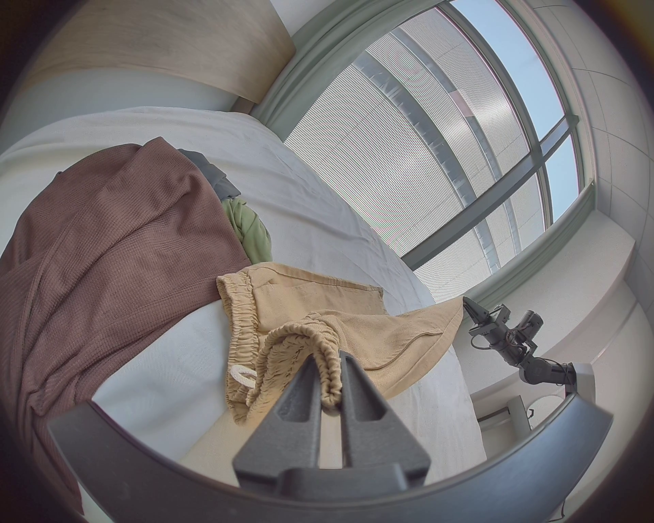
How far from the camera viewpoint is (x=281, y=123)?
842mm

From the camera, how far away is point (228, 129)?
478mm

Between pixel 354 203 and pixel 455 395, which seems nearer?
pixel 455 395

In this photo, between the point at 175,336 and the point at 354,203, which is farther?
the point at 354,203

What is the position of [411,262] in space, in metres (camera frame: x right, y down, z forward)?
(0.722, 0.006, 1.425)

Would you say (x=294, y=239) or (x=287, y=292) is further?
(x=294, y=239)

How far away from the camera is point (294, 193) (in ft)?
1.779

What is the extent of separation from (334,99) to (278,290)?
1.191 meters

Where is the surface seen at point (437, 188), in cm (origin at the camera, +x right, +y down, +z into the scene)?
(82.4, -55.3, 113.0)

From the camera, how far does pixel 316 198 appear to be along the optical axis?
686mm

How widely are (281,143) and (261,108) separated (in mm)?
264

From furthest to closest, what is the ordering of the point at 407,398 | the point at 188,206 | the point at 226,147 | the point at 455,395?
the point at 455,395
the point at 226,147
the point at 407,398
the point at 188,206

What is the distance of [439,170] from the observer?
3.428 feet

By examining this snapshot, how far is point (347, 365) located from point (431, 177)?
141.9cm

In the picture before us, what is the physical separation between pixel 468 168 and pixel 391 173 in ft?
2.093

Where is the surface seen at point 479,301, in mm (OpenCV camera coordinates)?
(1582, 407, 1448)

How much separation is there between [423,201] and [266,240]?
4.345 ft

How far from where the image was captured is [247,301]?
0.166 metres

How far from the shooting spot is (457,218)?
48.76 inches

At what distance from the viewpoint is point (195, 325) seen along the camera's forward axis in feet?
0.412

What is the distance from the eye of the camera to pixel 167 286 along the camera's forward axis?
0.397 ft

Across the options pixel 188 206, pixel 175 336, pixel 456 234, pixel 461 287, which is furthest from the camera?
pixel 461 287

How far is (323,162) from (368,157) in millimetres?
299
